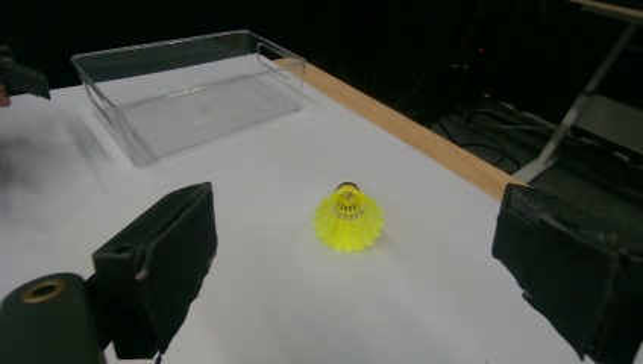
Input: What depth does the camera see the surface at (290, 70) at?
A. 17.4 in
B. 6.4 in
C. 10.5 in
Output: A
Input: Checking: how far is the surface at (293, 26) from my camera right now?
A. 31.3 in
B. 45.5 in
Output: B
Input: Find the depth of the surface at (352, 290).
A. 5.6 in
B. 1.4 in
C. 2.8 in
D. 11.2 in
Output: D
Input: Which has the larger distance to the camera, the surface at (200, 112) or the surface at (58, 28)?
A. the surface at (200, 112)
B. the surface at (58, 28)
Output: B
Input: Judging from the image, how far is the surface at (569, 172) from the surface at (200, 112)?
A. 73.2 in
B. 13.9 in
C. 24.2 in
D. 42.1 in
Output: A
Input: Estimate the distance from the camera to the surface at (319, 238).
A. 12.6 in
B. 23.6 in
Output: A
